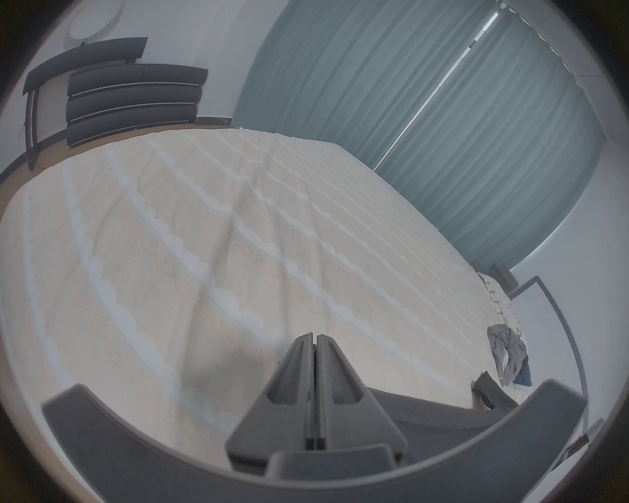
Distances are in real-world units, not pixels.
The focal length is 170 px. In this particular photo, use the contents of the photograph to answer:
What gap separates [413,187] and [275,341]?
59.02 inches

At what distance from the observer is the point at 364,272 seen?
25.8cm

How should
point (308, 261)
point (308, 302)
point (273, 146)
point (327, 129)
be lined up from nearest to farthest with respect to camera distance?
point (308, 302), point (308, 261), point (273, 146), point (327, 129)

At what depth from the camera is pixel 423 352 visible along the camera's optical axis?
0.212 m

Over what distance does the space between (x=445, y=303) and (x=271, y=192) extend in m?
0.479

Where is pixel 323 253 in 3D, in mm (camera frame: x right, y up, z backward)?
(15, -3, -239)

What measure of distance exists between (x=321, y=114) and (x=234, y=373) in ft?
5.558

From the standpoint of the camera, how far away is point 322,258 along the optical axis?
0.231 meters

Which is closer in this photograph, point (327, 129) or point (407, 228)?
point (407, 228)

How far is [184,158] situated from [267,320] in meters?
0.285

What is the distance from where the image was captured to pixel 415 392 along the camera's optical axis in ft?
0.528

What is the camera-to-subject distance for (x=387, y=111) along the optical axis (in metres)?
1.011

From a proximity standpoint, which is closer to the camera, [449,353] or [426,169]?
[449,353]

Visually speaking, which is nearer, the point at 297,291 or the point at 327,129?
the point at 297,291

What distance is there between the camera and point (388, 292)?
259 millimetres

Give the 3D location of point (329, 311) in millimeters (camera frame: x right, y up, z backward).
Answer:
(17, -66, -182)

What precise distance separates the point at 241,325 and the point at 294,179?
1.003ft

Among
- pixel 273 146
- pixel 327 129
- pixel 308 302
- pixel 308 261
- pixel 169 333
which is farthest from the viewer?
pixel 327 129

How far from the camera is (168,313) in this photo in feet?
0.335

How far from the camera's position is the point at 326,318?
0.175m

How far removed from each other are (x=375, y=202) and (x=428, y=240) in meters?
0.320

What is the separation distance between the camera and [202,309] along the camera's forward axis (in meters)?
0.119

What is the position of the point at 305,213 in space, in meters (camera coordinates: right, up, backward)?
(-0.013, 0.065, -0.282)
